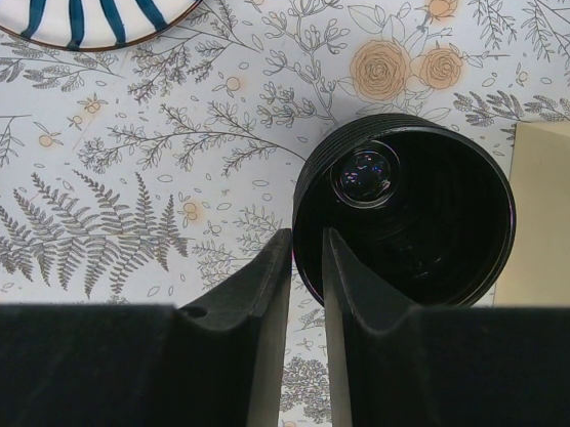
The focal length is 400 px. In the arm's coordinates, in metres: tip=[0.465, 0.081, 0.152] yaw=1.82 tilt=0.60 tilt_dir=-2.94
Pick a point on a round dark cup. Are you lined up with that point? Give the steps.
Round dark cup: pixel (419, 202)
Going straight down, the gripper lands at: (303, 160)
Offset right in the image ≈ 0.065 m
Offset up in the image ≈ -0.011 m
Image right, in the arm's axes = (cos(yaw), sin(yaw)) = (cos(1.82), sin(1.82)) = (-0.247, 0.969)
Image up, in the arm's axes = (-sin(yaw), cos(yaw)) = (-0.969, -0.247)
Move = offset right * image right + offset up * image up = 0.065 * (-0.247, 0.969) + (-0.011) * (-0.969, -0.247) = (-0.005, 0.066) m
Goal = tip + move = (0.465, 0.081) + (-0.005, 0.066) = (0.460, 0.147) m
Length of the move = sqrt((-0.005)^2 + 0.066^2) = 0.066 m
Lined up (within 0.02 m)? 0.066 >= 0.02, so no
